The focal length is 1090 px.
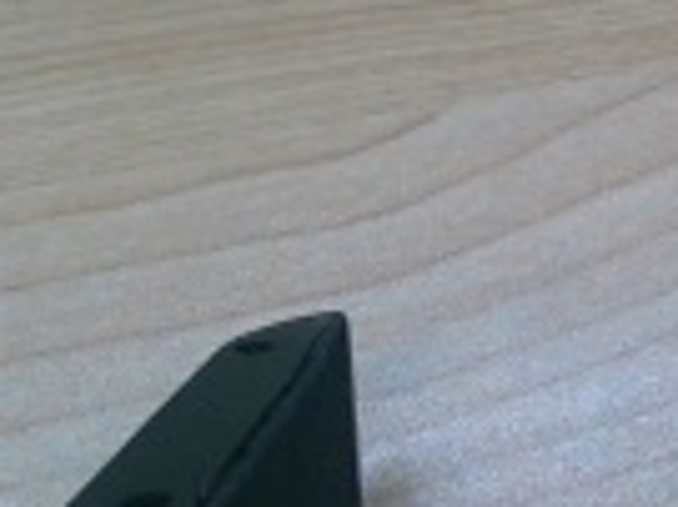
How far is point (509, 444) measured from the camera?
11.5cm

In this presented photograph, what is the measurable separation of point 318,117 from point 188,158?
1.7cm

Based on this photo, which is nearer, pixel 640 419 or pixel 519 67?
pixel 640 419

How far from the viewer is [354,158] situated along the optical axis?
139mm

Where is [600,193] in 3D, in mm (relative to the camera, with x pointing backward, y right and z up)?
(-130, 32, 7)

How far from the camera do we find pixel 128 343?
131 mm

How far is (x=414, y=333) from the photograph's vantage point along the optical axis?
4.90 inches

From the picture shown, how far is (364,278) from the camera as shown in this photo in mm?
130

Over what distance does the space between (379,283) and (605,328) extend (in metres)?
0.03

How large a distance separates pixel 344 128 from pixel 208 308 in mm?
29

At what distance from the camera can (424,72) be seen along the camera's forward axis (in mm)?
144

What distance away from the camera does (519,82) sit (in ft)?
0.46

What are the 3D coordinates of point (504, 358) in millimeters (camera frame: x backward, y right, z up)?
(-121, 19, -12)

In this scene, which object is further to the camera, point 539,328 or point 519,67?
point 519,67

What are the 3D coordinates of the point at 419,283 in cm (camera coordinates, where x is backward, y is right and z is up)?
(-12.8, 1.0, -0.4)

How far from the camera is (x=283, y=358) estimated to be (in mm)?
89

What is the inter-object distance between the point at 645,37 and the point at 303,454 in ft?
0.27

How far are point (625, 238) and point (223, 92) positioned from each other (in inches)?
2.16

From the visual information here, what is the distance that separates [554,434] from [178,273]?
48 mm

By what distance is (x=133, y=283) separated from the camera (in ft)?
0.44
